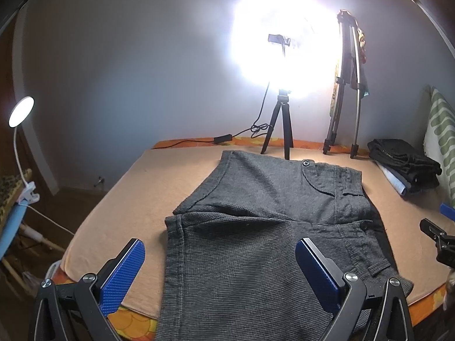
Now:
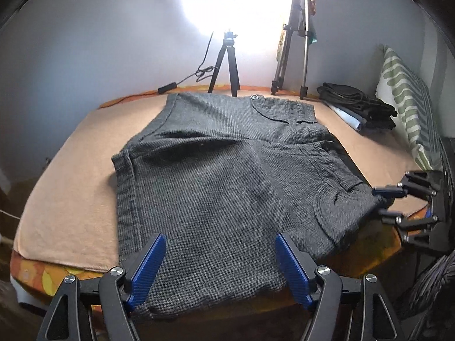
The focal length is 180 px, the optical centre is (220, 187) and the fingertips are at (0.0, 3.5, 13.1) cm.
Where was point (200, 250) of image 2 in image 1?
[227, 319]
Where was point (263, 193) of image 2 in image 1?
[291, 281]
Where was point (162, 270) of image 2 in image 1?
[193, 329]
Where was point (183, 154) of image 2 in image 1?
[230, 230]
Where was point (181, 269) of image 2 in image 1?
[208, 331]
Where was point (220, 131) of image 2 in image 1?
[267, 208]
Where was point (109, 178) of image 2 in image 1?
[160, 235]
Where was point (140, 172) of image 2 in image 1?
[189, 240]
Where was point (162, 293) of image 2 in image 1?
out of view
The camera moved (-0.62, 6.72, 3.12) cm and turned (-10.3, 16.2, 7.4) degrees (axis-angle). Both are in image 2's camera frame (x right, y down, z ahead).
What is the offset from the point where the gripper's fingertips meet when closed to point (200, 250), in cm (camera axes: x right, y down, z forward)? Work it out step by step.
In image 1: (227, 319)
Lens distortion: too large to triangulate
Estimated depth ≈ 16.7 cm
Right of the camera ≈ -2.0 cm
Down from the camera ≈ 6.2 cm
From the fingertips = (right, down, depth) - fingertips = (-2.0, 6.2, 16.7) - (0.0, 3.5, 13.1) = (-2.0, 2.7, 3.6) cm
Would closing now pinch that exact spot? no
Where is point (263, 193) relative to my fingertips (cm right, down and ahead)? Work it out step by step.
In image 1: (291, 281)
Lens distortion: too large to triangulate
Estimated depth ≈ 20.7 cm
Right of the camera = (x - centre x) × depth / focal length = (263 - 220) × 20.7 / 180 = 4.9 cm
Down from the camera = (y - centre y) × depth / focal length = (193 - 187) × 20.7 / 180 = 0.7 cm
From the fingertips = (right, down, depth) - fingertips = (4.9, 0.7, 20.7) - (0.0, 3.5, 13.1) = (4.9, -2.8, 7.6) cm
Would closing now pinch that exact spot? no
